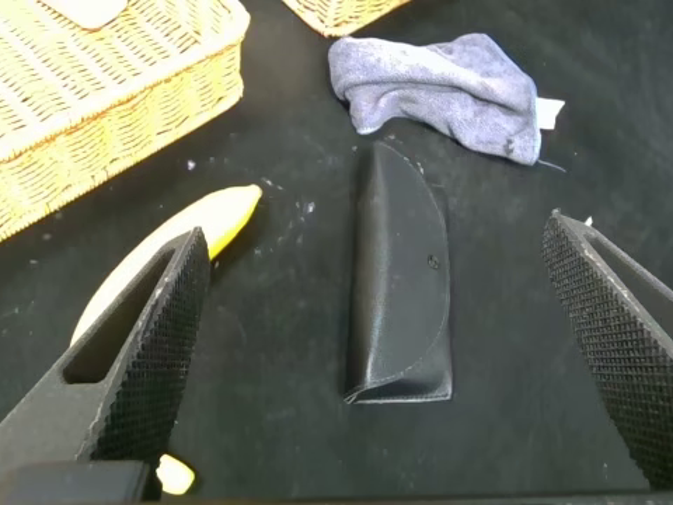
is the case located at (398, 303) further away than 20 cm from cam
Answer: yes
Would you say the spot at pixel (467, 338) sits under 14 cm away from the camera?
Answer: no
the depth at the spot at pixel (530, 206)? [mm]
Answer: about 374 mm
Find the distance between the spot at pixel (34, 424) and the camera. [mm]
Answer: about 66 mm
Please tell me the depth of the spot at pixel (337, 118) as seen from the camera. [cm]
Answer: about 37.1 cm
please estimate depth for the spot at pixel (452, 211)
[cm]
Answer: about 35.6 cm
